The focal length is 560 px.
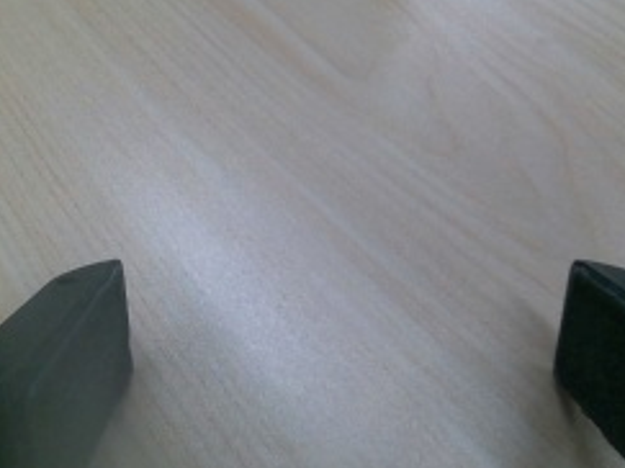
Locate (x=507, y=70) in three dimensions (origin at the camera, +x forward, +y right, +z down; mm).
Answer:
(145, 49, -41)

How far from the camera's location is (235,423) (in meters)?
0.096

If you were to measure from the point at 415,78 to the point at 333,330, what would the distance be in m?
0.072

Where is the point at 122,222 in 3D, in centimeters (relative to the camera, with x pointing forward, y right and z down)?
(11.8, -4.0, -0.2)

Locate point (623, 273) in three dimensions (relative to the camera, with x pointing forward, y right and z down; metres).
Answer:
(0.083, 0.045, 0.006)

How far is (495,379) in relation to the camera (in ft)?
0.335

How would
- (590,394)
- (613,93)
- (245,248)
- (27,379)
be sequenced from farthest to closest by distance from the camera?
(613,93), (245,248), (590,394), (27,379)

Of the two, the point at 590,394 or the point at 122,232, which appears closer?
the point at 590,394

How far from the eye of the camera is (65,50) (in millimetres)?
146

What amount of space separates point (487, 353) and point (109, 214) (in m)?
0.082

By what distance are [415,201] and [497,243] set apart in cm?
1.9

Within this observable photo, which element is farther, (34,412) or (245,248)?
(245,248)

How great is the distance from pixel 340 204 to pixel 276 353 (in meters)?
0.036

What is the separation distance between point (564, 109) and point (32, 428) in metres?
0.131

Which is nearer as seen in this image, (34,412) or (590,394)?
(34,412)

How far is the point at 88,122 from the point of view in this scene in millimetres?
133

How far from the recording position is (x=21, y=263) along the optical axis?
0.111 m

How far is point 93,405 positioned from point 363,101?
3.71 inches

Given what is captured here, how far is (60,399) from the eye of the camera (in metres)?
0.065

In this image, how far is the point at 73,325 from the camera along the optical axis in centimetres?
7.0

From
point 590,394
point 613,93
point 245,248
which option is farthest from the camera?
point 613,93

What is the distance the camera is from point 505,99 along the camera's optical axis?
0.459ft

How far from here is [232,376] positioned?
100 millimetres
